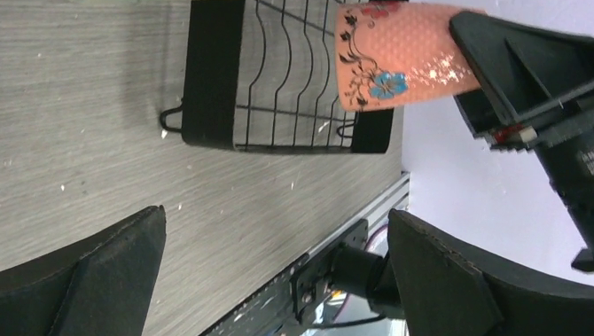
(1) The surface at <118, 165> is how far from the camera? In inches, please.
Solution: 10.1
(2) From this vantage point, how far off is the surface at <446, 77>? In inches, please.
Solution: 10.4
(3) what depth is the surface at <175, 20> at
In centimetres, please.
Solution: 27.9
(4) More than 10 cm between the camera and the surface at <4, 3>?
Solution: Yep.
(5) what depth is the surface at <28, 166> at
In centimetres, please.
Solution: 21.1
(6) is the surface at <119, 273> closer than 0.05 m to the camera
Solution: Nope.
